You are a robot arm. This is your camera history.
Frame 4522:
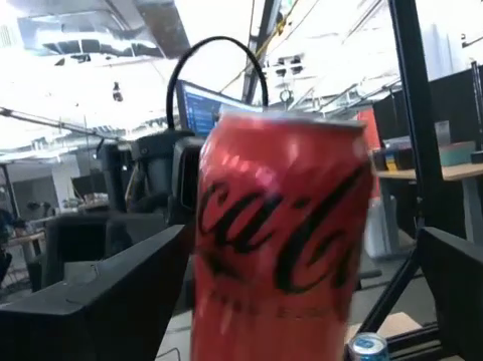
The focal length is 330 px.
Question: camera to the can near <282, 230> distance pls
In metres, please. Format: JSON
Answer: {"answer_m": 0.09}

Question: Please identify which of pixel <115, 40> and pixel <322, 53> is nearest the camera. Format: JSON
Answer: {"answer": "pixel <115, 40>"}

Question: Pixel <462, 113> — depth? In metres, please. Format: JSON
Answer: {"answer_m": 2.58}

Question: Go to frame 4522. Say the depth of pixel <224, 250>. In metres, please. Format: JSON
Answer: {"answer_m": 0.10}

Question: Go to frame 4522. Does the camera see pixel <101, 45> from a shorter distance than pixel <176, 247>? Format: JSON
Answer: {"answer": false}

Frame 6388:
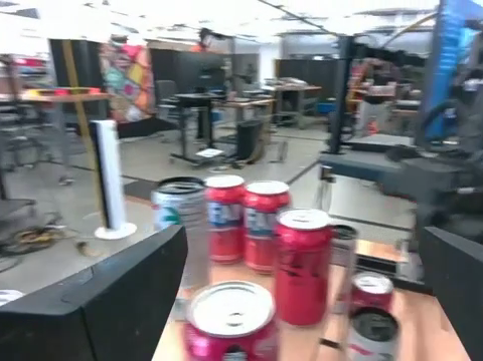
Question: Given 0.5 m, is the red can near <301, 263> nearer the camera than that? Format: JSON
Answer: {"answer": true}

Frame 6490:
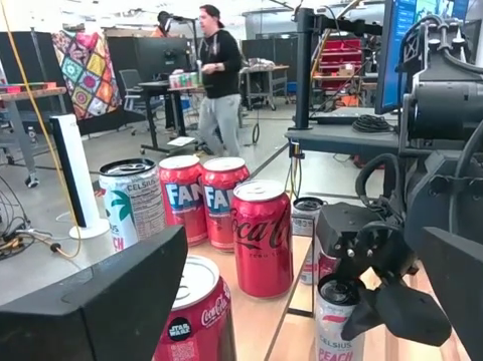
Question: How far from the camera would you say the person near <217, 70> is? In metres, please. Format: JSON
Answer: {"answer_m": 3.29}

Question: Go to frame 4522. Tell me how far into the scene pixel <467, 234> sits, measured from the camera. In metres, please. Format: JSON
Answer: {"answer_m": 1.99}

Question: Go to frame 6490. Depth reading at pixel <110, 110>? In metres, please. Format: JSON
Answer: {"answer_m": 5.62}

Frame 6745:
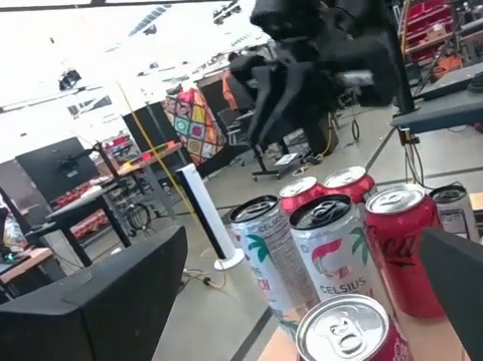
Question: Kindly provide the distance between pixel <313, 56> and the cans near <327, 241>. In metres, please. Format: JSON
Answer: {"answer_m": 0.17}

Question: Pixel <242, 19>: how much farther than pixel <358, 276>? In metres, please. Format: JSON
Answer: {"answer_m": 5.25}

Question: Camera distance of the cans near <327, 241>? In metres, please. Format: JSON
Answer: {"answer_m": 0.23}

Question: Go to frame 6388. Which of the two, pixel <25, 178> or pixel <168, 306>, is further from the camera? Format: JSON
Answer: {"answer": "pixel <25, 178>"}

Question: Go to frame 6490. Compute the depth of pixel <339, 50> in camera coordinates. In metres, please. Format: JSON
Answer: {"answer_m": 5.07}

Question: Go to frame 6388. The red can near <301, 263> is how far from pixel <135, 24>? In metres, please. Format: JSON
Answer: {"answer_m": 5.82}

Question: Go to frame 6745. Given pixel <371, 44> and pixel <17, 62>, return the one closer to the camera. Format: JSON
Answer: {"answer": "pixel <371, 44>"}

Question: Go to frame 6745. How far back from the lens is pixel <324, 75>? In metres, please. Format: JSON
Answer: {"answer_m": 0.28}

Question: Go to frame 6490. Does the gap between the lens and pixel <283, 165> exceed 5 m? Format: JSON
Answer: {"answer": false}

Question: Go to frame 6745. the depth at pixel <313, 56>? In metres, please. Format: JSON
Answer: {"answer_m": 0.30}

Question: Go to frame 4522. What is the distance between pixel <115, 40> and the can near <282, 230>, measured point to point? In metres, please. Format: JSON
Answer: {"answer_m": 4.18}

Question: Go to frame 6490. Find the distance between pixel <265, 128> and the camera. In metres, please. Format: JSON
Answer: {"answer_m": 5.23}

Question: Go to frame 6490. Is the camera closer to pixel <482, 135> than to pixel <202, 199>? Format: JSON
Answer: {"answer": true}

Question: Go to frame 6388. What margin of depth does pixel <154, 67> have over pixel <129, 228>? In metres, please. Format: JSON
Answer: {"answer_m": 2.77}

